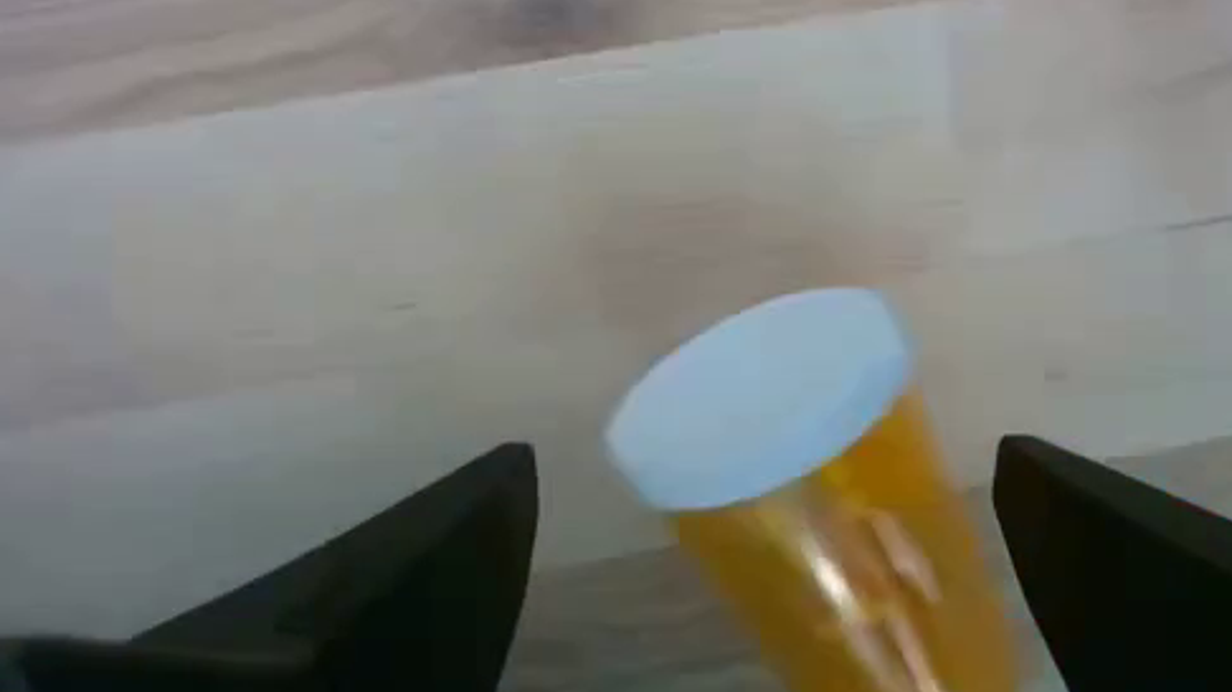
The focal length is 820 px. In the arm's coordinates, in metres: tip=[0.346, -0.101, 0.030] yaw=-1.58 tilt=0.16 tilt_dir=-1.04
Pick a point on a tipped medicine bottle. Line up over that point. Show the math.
Tipped medicine bottle: at (820, 513)
Where the gripper would land: (729, 410)
Error right in the picture ≈ 0.010 m
Error up in the picture ≈ -0.010 m
Picture right, in the arm's axes = (cos(yaw), sin(yaw)) = (cos(-1.58), sin(-1.58)) = (-0.009, -1.000)
Picture up, in the arm's axes = (-sin(yaw), cos(yaw)) = (1.000, -0.009)
Move = error right * picture right + error up * picture up = 0.010 * (-0.009, -1.000) + (-0.010) * (1.000, -0.009) = (-0.010, -0.010) m
Goal = tip + move = (0.346, -0.101) + (-0.010, -0.010) = (0.336, -0.111) m
Distance to move = sqrt((-0.010)^2 + (-0.010)^2) = 0.014 m
Lined up to begin with (within 0.02 m)? 0.014 < 0.02, so yes
